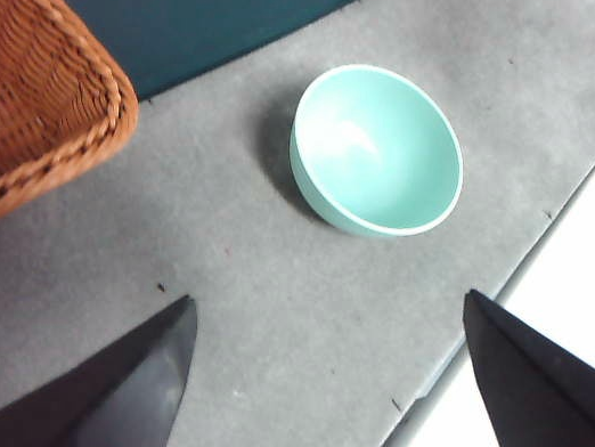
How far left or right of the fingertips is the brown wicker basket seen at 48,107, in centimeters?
15.8 left

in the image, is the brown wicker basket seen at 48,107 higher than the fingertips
yes

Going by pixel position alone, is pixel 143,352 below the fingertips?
yes

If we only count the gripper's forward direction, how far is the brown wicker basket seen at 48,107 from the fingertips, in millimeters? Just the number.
180

